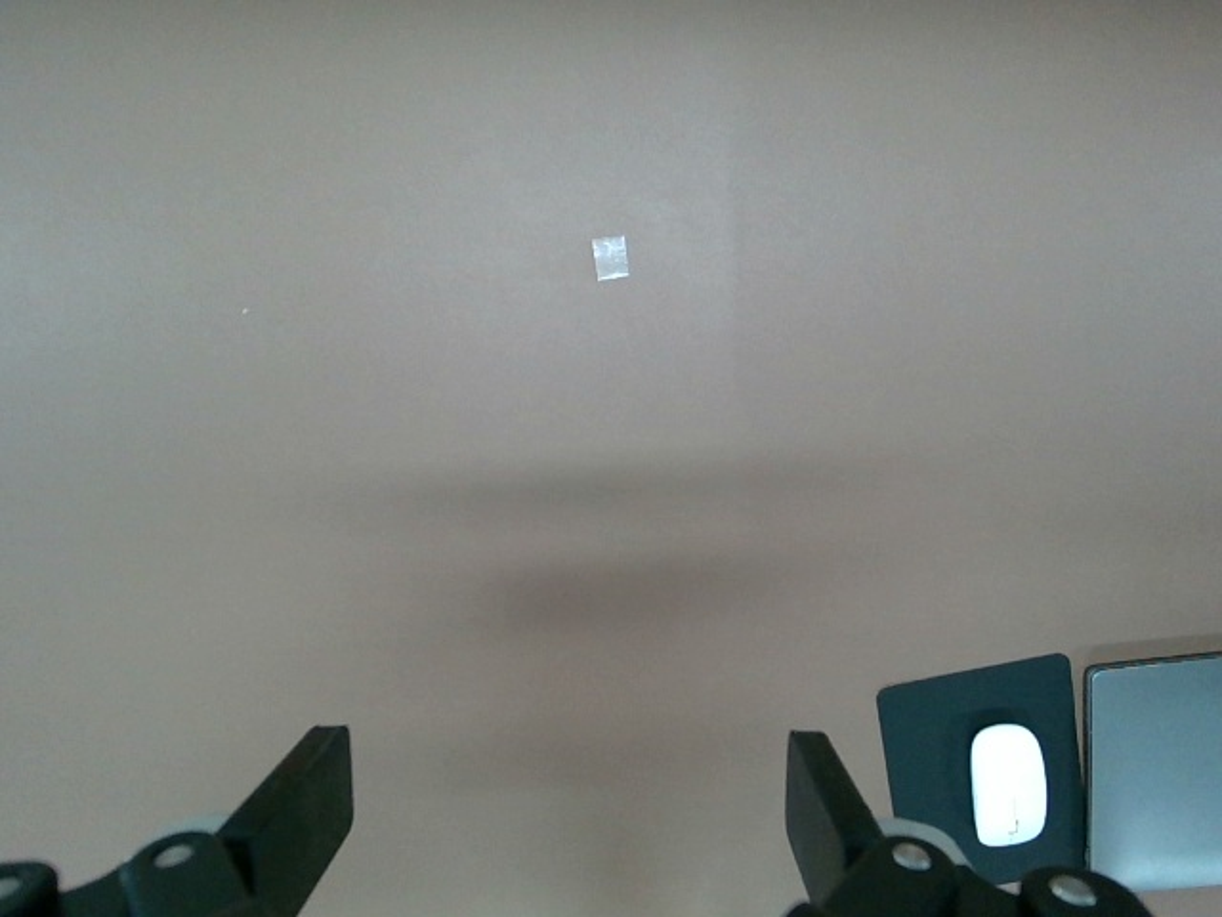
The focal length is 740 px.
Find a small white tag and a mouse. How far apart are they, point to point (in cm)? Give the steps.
Small white tag: at (608, 249), depth ≈ 54.7 cm
Mouse: at (1007, 755), depth ≈ 60.9 cm
Gap across the image ≈ 51.9 cm
Depth gap = 60.9 − 54.7 = 6.2 cm
Total distance = √(gap across the image² + depth gap²) = √(51.9² + 6.2²) = 52.3 cm
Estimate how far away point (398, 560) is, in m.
0.59
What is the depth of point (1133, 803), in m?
0.63
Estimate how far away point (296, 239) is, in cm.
54.6
